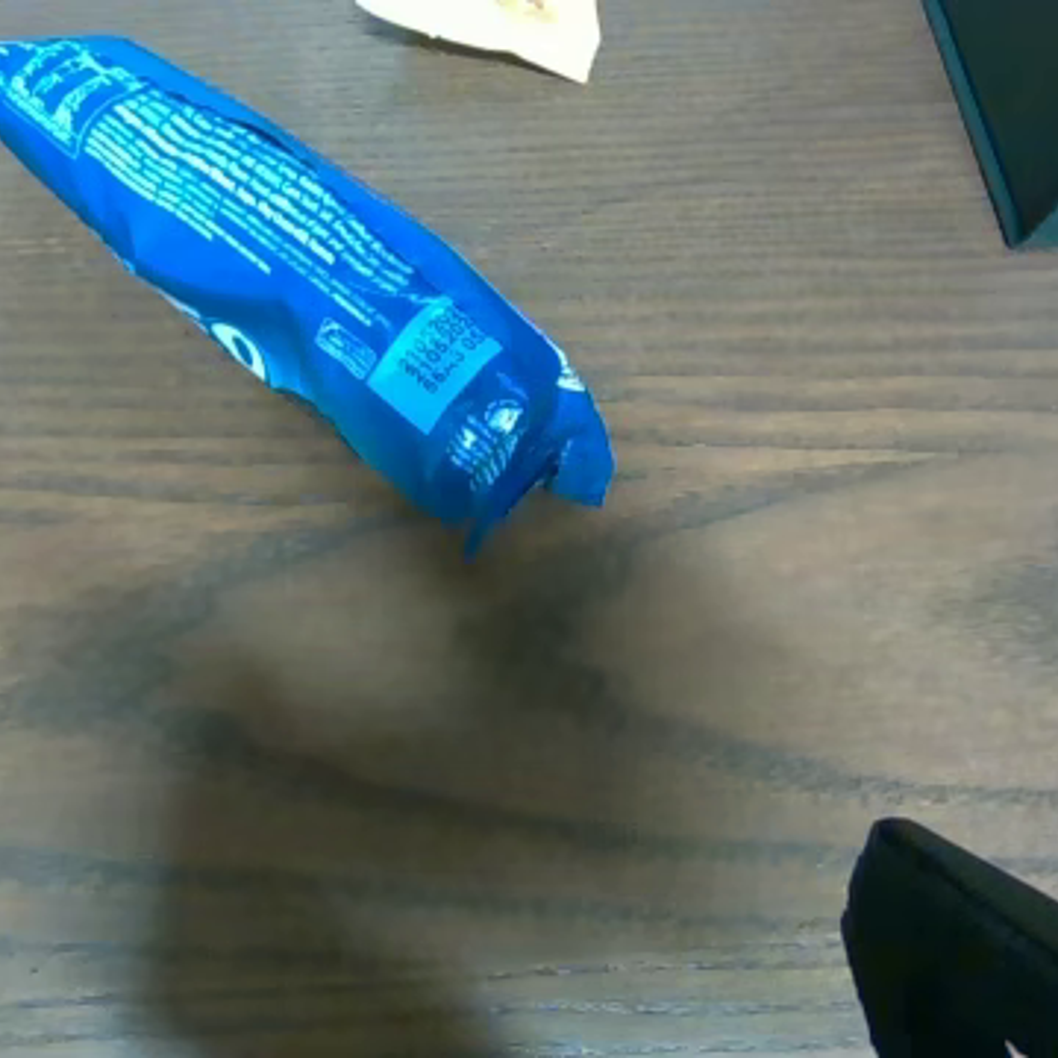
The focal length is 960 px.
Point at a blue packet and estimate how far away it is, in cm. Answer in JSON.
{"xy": [312, 277], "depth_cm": 19.1}
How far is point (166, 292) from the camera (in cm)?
21.6
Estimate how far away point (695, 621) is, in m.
0.203
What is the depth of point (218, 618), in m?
0.207
